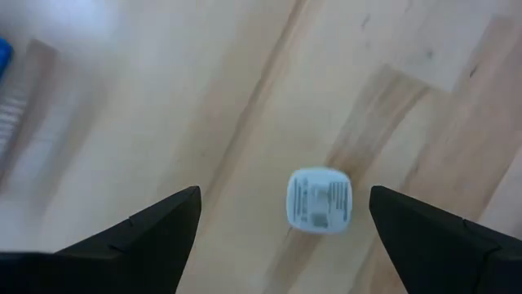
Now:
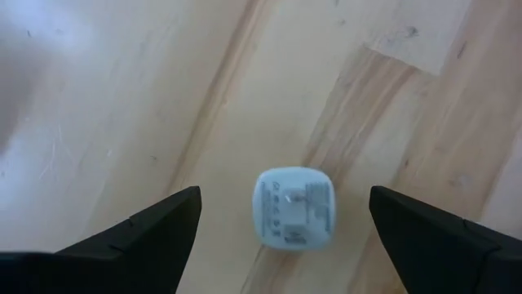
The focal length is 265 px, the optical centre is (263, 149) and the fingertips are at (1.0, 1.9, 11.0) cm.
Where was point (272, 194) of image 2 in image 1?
[302, 188]
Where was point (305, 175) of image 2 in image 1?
[329, 175]
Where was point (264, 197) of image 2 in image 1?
[296, 190]
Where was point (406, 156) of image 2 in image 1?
[417, 162]
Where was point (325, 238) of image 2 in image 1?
[342, 225]
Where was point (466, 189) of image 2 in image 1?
[468, 193]
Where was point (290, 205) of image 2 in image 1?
[316, 198]
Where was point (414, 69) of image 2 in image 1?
[429, 88]
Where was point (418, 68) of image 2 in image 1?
[432, 87]
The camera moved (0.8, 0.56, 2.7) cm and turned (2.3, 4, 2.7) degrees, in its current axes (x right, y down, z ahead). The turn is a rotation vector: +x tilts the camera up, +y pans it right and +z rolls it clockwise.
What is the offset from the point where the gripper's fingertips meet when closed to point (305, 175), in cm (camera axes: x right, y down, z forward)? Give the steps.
In image 1: (329, 175)
Lens distortion: small
Corrected for the turn = (329, 175) rotated by (-2.3, -4, -2.7) degrees = (311, 183)
Shift in y = 183 − 175 = 8 px, too small to triangulate
Depth by eye ≈ 9.3 cm
Right of the camera = (x − centre x) × depth ÷ focal length = (305 − 263) × 9.3 ÷ 265 = 1.5 cm
Down from the camera = (y − centre y) × depth ÷ focal length = (175 − 149) × 9.3 ÷ 265 = 0.9 cm
From the fingertips = (right, down, depth) − fingertips = (1.5, 0.9, 9.3) − (1.0, 1.9, 11.0) = (0.5, -1.0, -1.7) cm
Is that point where the fingertips would close? maybe
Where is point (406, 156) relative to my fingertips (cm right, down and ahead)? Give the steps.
In image 1: (417, 162)
Lens distortion: small
Corrected for the turn = (417, 162) rotated by (-2.3, -4, -2.7) degrees = (394, 165)
Shift in x = 394 − 406 = -12 px
Pixels from centre = 394 − 263 = 131 px
Depth = (focal length × move right − pixels from centre × move ahead) ÷ shift = (265 × 0.8 − 131 × 2.7) ÷ (-12) = (212 − 353.7) ÷ (-12) = -141.7 ÷ (-12) = 11.8 cm
Right of the camera = (x − centre x) × depth ÷ focal length = (406 − 263) × 11.8 ÷ 265 = 6.4 cm
Down from the camera = (y − centre y) × depth ÷ focal length = (156 − 149) × 11.8 ÷ 265 = 0.3 cm
From the fingertips = (right, down, depth) − fingertips = (6.4, 0.3, 11.8) − (1.0, 1.9, 11.0) = (5.4, -1.6, 0.8) cm
Is that point where the fingertips would close? no
